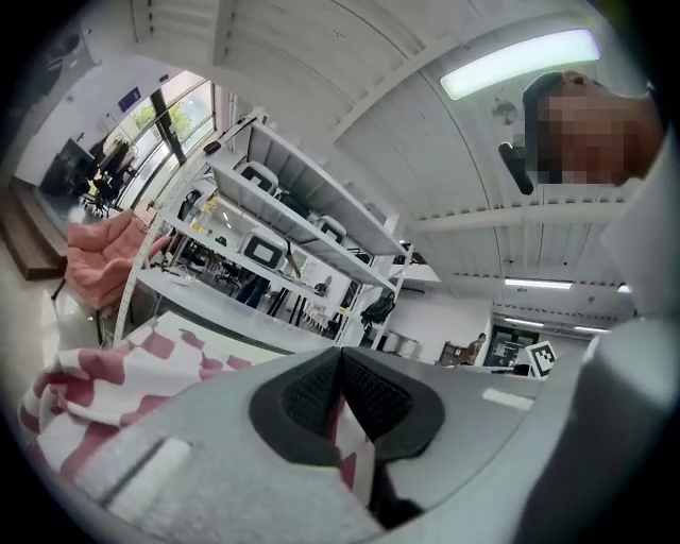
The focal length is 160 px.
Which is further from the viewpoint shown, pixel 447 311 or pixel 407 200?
pixel 447 311

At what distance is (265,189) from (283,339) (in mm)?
1143

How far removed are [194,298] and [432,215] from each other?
312.3 cm

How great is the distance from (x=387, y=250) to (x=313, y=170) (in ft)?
3.97

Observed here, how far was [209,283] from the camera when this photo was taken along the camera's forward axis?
2.90m

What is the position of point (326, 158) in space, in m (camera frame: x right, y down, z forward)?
(-0.169, -1.494, 1.906)

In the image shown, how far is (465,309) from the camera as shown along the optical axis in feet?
12.95

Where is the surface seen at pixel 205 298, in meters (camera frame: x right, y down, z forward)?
(-0.958, 0.203, 0.948)

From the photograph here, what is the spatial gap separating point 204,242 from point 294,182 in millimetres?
995

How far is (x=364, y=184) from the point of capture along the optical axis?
211.7 centimetres

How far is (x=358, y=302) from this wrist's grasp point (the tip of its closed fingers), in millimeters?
2049

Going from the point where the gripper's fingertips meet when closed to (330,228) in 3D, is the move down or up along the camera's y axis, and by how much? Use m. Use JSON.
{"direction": "up", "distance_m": 0.413}

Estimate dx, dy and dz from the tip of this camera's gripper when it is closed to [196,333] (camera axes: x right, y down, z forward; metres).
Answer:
(-0.422, 0.130, 0.245)

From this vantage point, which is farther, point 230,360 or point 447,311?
point 447,311

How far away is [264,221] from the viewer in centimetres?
146.6

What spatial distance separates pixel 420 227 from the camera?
2591mm

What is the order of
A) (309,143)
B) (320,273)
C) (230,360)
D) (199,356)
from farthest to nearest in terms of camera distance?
(320,273) → (309,143) → (230,360) → (199,356)

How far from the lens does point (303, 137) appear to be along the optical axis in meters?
1.66

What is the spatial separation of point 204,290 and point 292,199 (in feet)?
3.38

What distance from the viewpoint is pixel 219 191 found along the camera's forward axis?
119.5 cm

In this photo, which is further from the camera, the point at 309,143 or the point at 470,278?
the point at 470,278

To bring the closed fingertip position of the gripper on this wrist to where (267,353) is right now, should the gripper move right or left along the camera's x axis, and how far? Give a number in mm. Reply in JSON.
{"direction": "left", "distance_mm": 263}

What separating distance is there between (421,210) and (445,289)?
135.25 inches

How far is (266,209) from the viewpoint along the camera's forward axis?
116.5cm

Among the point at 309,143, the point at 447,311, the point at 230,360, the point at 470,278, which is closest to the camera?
the point at 230,360

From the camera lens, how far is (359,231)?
1.77 metres

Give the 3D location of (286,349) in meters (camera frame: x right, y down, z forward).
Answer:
(-0.351, 0.527, 0.974)
